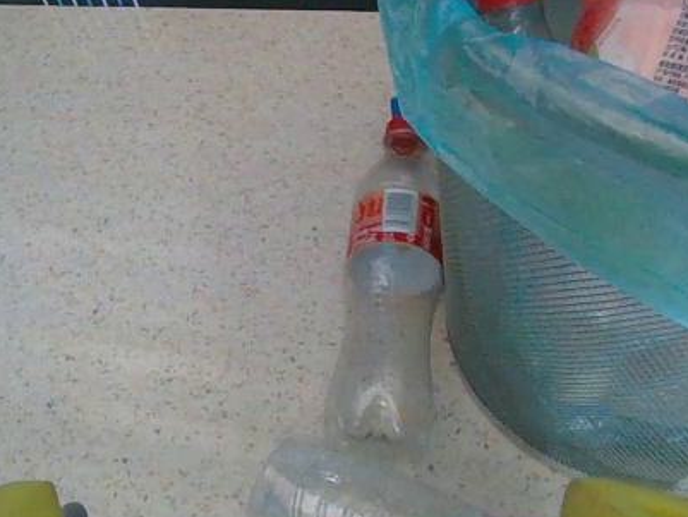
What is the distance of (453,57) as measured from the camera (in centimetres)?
17.4

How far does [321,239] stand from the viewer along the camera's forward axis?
49.3cm

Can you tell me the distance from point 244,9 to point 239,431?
1.411 ft

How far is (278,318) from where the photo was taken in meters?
0.46

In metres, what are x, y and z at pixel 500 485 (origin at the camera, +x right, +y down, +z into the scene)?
(0.088, 0.128, 0.385)

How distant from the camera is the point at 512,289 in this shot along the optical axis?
0.27 metres

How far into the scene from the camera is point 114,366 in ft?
1.48

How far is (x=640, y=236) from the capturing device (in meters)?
0.16

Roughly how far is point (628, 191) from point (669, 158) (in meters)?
0.01

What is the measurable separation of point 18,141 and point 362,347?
15.47 inches

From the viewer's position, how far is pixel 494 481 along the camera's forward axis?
386mm

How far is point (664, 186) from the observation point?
150 millimetres

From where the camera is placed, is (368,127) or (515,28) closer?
(515,28)

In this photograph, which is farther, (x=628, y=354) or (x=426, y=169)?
(x=426, y=169)

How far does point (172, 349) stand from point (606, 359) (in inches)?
11.62

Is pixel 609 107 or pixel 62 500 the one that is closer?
pixel 609 107

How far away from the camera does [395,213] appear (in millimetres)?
423

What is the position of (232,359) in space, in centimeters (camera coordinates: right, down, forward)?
(-7.5, 6.8, 44.6)

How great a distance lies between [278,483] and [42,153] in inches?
14.79

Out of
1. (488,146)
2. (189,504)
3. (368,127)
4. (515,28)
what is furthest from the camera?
(368,127)

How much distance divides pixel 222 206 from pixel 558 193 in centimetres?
38.1

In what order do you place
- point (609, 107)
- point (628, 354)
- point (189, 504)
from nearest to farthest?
point (609, 107) < point (628, 354) < point (189, 504)

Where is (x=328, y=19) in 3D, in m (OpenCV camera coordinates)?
(-0.015, -0.225, 0.635)
